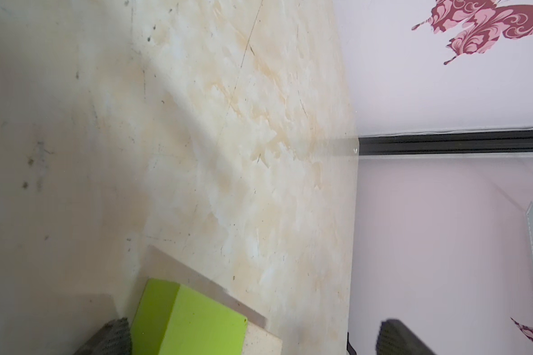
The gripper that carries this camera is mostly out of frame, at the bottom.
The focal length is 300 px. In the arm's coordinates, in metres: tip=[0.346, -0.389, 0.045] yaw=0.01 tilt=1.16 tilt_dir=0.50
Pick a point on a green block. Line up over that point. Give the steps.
Green block: at (186, 332)
Where the gripper would land: (190, 322)
Gap right in the picture ≈ -0.002 m
Gap up in the picture ≈ -0.002 m
Picture right, in the arm's axes = (cos(yaw), sin(yaw)) = (cos(0.01), sin(0.01)) = (1.000, 0.010)
Picture up, in the arm's axes = (-sin(yaw), cos(yaw)) = (-0.010, 1.000)
Move = gap right × picture right + gap up × picture up = -0.002 × (1.000, 0.010) + (-0.002) × (-0.010, 1.000) = (-0.002, -0.002) m
New position = tip + move = (0.346, -0.389) + (-0.002, -0.002) = (0.344, -0.391) m
Length of the move = √((-0.002)² + (-0.002)²) = 0.003 m
Lined up before moving (within 0.02 m)? 0.003 < 0.02, so yes
